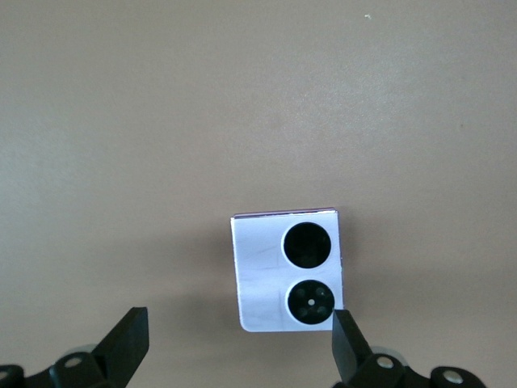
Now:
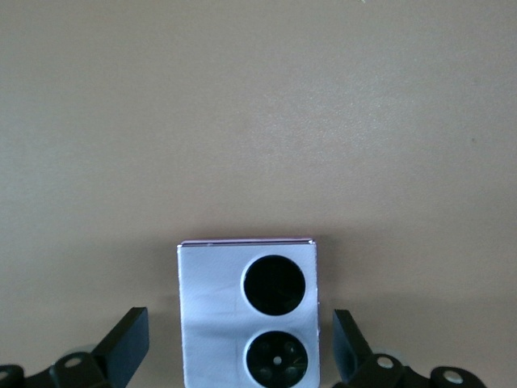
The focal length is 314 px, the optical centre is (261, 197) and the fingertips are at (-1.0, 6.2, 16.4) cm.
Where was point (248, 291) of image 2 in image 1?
[287, 251]
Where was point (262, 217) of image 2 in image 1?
[295, 194]
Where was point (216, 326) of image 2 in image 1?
[263, 278]
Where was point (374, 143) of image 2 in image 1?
[381, 132]
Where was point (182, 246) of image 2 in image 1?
[235, 218]
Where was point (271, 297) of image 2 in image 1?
[305, 254]
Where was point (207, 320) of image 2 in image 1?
[256, 274]
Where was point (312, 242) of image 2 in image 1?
[335, 211]
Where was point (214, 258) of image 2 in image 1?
[259, 226]
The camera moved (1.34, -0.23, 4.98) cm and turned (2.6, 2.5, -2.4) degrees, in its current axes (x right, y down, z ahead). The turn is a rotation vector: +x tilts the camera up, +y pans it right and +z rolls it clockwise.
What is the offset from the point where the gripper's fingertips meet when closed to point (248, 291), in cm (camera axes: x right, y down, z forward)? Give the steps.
Same point in image 1: (287, 251)
Lens distortion: small
With the camera's turn undone = (287, 251) rotated by (-2.6, -2.5, 2.4) degrees = (271, 266)
Disparity in y = 266 - 291 = -25 px
Pixels from centre = 266 - 197 = 69 px
Depth = (focal length × move down - pixels from centre × move ahead) / disparity = (314 × (-0.23) - 69 × 4.98) / (-25) = (-72.22 - 343.62) / (-25) = -415.84 / (-25) = 16.6 cm
Right of the camera = (x - centre x) × depth / focal length = (248 - 261) × 16.6 / 314 = -0.7 cm
Down from the camera = (y - centre y) × depth / focal length = (291 - 197) × 16.6 / 314 = 5.0 cm
From the fingertips = (right, down, depth) - fingertips = (-0.7, 5.0, 16.6) - (-1.0, 6.2, 16.4) = (0.3, -1.2, 0.2) cm
Is that point where the fingertips would close? maybe
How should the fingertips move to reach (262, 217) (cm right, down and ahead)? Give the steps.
Same point in image 1: (295, 194)
Lens distortion: small
With the camera's turn undone = (295, 194) rotated by (-2.6, -2.5, 2.4) degrees = (281, 209)
Disparity in x = 281 - 262 = 19 px
Pixels from centre = 281 - 261 = 20 px
Depth = (focal length × move right - pixels from centre × move ahead) / disparity = (314 × 1.34 - 20 × 4.98) / 19 = (420.76 - 99.6) / 19 = 321.16 / 19 = 16.9 cm
Right of the camera = (x - centre x) × depth / focal length = (262 - 261) × 16.9 / 314 = 0.1 cm
Down from the camera = (y - centre y) × depth / focal length = (217 - 197) × 16.9 / 314 = 1.1 cm
From the fingertips = (right, down, depth) - fingertips = (0.1, 1.1, 16.9) - (-1.0, 6.2, 16.4) = (1.1, -5.1, 0.5) cm
Is that point where the fingertips would close? no
